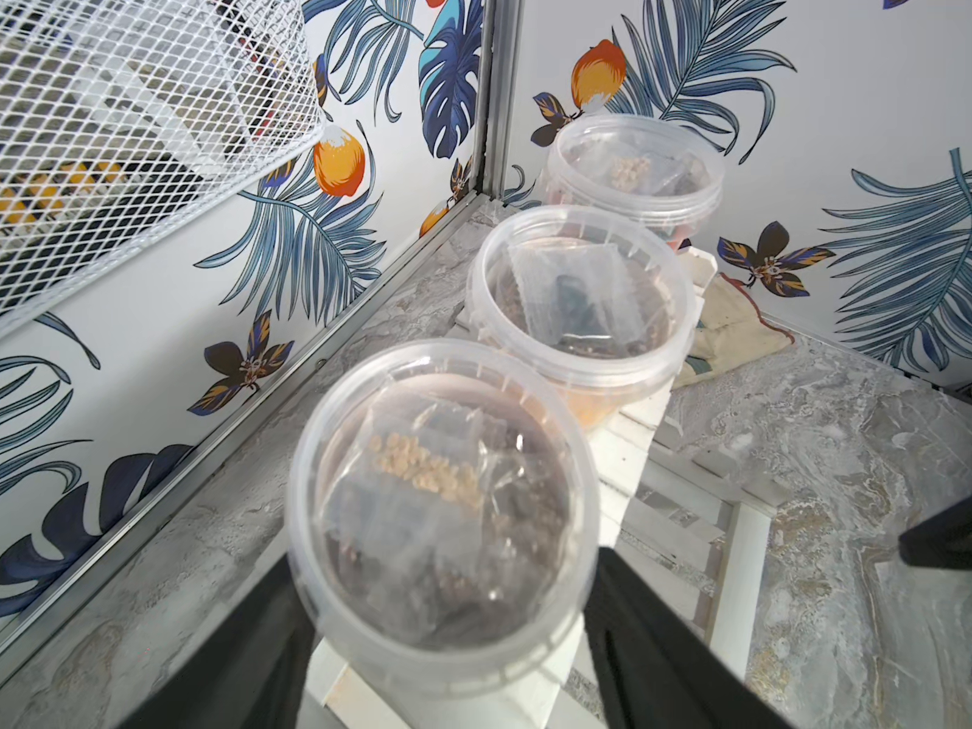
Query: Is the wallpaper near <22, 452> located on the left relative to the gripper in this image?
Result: Yep
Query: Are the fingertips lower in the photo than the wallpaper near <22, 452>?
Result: Yep
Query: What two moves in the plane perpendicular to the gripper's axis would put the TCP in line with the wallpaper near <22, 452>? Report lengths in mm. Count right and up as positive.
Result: [-340, -132]
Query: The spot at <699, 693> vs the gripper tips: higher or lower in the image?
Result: Lower
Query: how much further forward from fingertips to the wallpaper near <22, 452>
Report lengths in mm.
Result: 190
